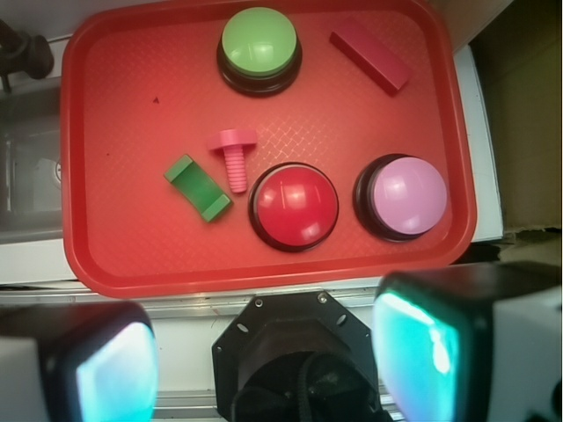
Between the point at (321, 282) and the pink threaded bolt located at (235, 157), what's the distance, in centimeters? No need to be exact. about 15 cm
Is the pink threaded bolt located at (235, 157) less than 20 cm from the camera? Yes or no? no
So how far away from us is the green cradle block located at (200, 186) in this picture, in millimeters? about 286 mm
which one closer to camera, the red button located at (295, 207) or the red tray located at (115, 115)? the red button
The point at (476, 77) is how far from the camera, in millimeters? about 315 mm
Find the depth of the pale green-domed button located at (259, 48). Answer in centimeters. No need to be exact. about 27 cm
